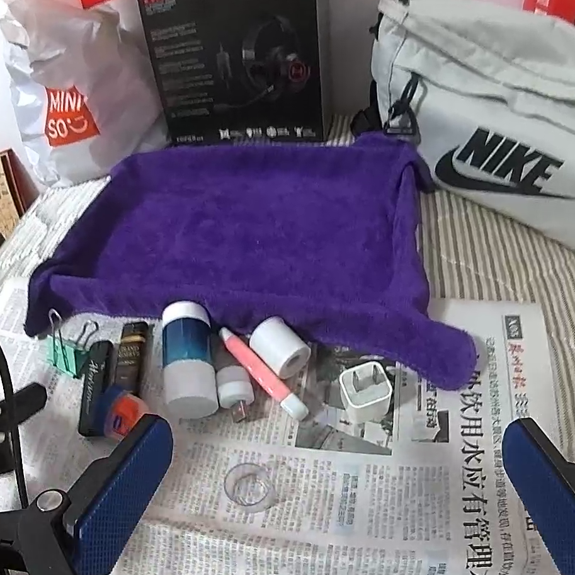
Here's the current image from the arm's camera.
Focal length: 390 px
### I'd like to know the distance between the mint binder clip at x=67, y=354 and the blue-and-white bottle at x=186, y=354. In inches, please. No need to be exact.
5in

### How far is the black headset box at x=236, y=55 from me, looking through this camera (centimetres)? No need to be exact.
36cm

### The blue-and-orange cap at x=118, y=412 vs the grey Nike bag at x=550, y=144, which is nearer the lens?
The blue-and-orange cap

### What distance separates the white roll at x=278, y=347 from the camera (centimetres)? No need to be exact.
24cm

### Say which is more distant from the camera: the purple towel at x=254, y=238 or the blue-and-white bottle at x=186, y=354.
The purple towel

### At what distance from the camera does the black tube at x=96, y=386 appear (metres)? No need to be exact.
0.24m

